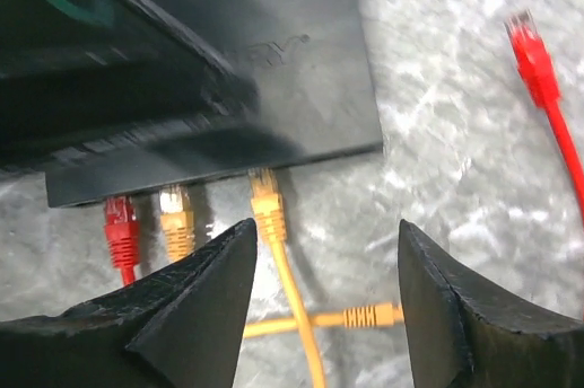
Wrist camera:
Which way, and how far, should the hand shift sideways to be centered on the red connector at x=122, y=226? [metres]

0.098 to the left

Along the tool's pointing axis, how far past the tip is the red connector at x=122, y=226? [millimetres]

35

